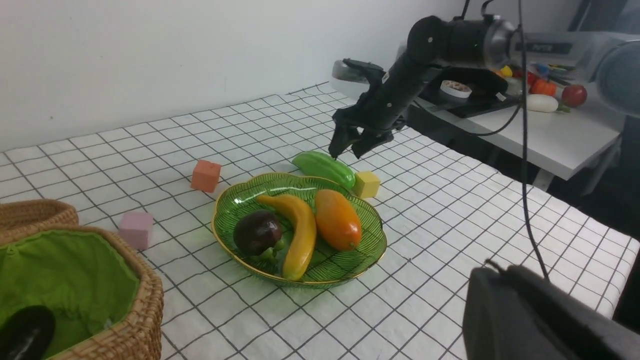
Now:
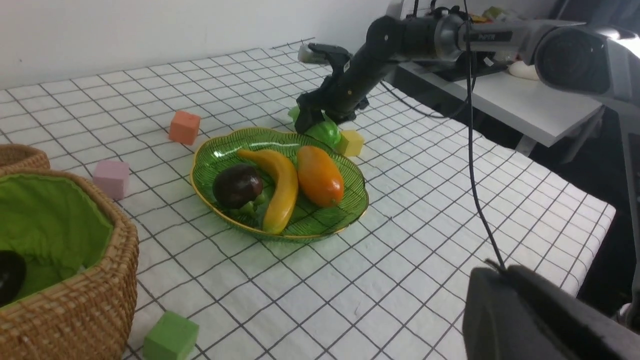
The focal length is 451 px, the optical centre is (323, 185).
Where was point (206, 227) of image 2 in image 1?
[227, 275]
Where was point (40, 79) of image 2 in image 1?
[69, 134]
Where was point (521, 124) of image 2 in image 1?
[537, 158]
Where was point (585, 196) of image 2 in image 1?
[607, 230]
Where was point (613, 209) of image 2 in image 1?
[637, 243]
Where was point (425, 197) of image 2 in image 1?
[443, 237]
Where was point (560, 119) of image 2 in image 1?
[577, 151]
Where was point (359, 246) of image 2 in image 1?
[379, 290]
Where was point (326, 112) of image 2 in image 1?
moved
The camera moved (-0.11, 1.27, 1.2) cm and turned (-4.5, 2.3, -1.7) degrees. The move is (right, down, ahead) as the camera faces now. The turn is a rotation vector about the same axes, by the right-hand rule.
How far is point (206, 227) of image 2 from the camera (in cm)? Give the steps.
Same point in image 1: (227, 275)
Lens distortion: small
Corrected for the turn = (227, 275) rotated by (4.5, -2.3, 1.7) degrees = (207, 236)
Shift in y = 236 - 227 = 9 px, too small to triangulate
Depth by eye ≈ 58.8 cm
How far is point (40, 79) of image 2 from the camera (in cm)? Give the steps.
Same point in image 1: (69, 134)
Lens distortion: small
Corrected for the turn = (69, 134) rotated by (4.5, -2.3, 1.7) degrees = (43, 88)
Shift in y = 88 - 79 = 9 px, too small to triangulate
Depth by eye ≈ 77.4 cm
